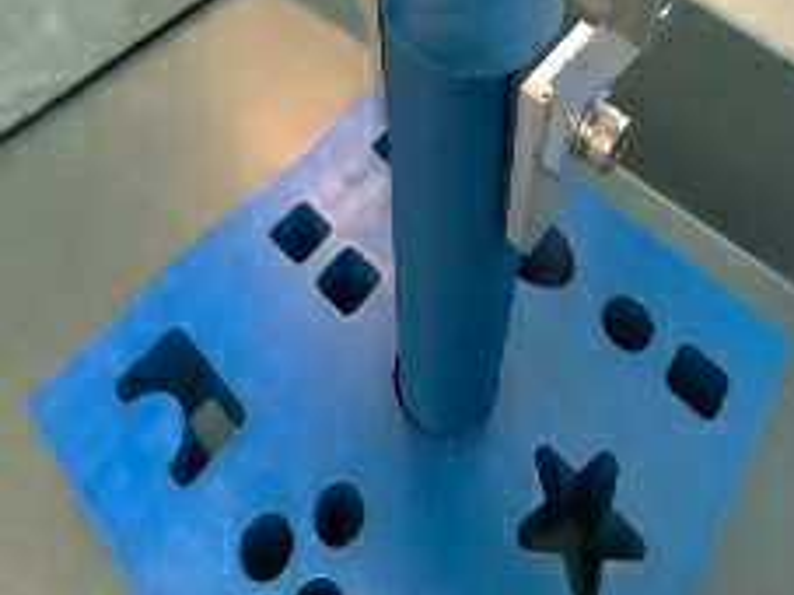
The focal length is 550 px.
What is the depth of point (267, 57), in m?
0.396
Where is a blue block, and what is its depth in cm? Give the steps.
Location: (239, 442)
Opposite edges: (110, 324), (697, 581)
Apparent size = √((697 - 110)² + (581 - 324)²) = 641 px
Physical size ≈ 24.1 cm
Distance = focal length · physical size / apparent size = 550 · 24.1 / 641 = 20.7 cm
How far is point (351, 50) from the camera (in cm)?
40.4
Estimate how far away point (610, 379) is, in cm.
22.4
